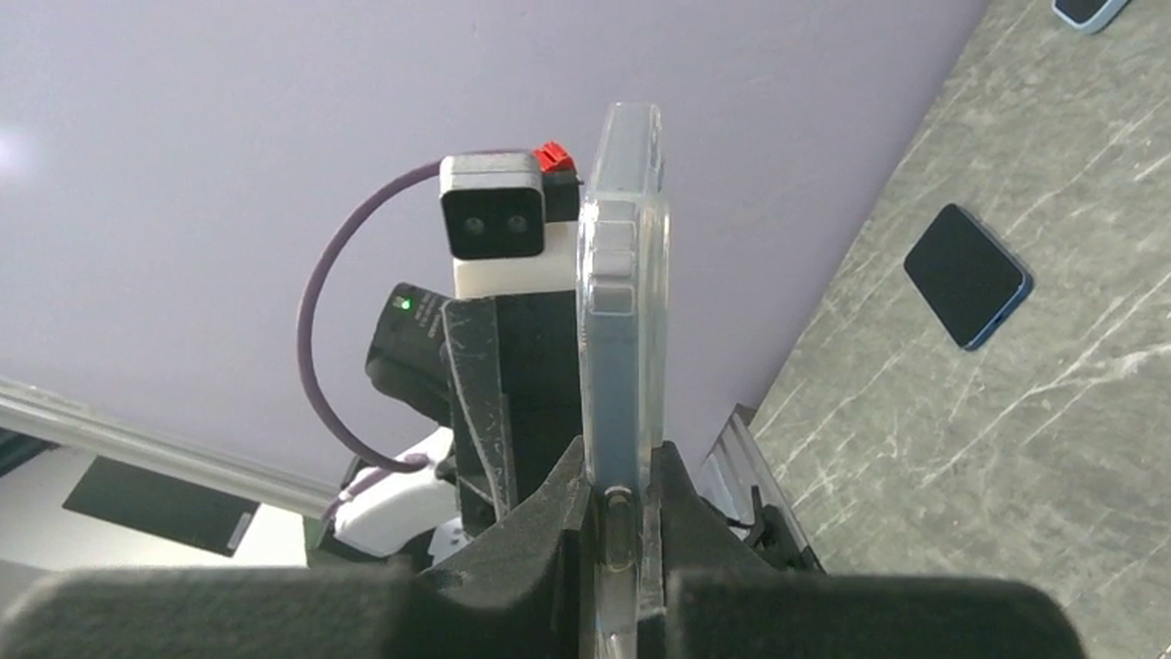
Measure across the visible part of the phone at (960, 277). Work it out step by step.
Physical size ≈ 7.1 cm
Edges: (930, 308), (997, 241)
Apparent size = √((997 − 930)² + (308 − 241)²) = 95 px
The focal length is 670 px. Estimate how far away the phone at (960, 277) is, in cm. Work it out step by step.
Depth = focal length × physical size / apparent size = 670 × 7.1 / 95 = 50.1 cm
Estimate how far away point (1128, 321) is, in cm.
39.2
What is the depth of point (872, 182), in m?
0.761
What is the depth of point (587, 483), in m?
0.110
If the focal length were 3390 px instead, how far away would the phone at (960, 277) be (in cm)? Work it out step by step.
Depth = focal length × physical size / apparent size = 3390 × 7.1 / 95 = 253.4 cm
